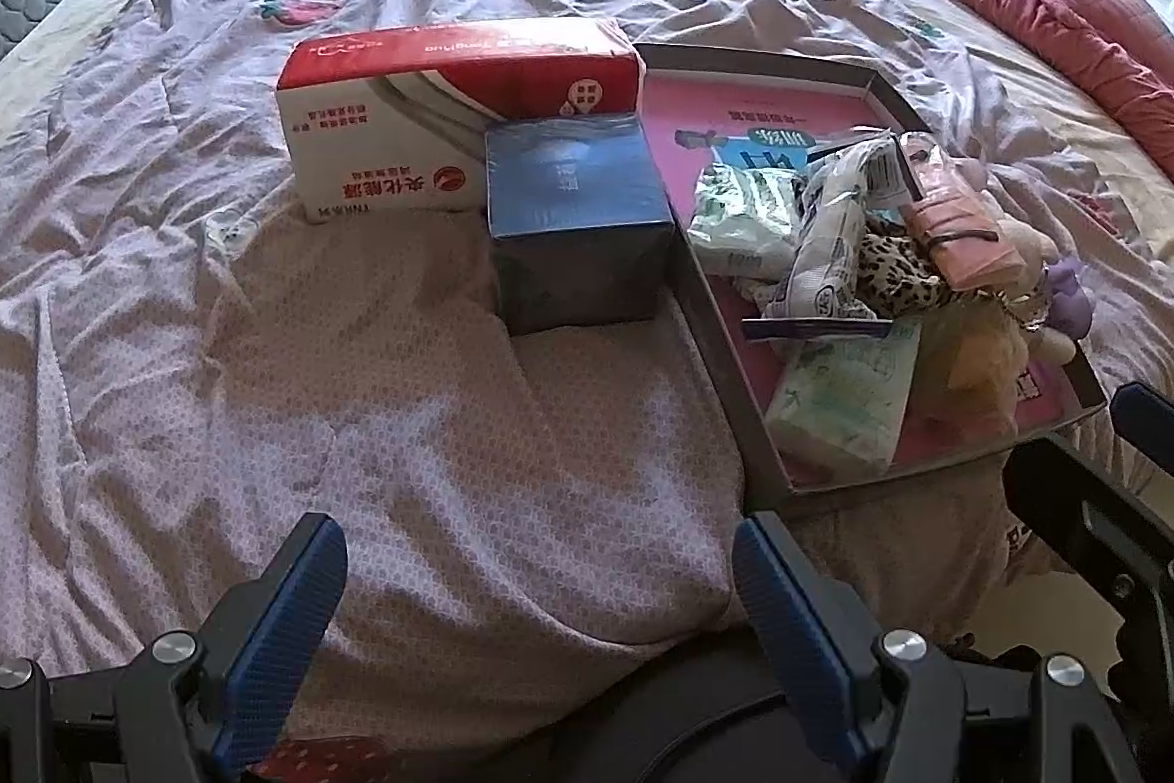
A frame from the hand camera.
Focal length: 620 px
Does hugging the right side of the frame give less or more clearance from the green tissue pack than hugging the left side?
Less

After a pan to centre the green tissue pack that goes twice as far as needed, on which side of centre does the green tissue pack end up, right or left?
Left

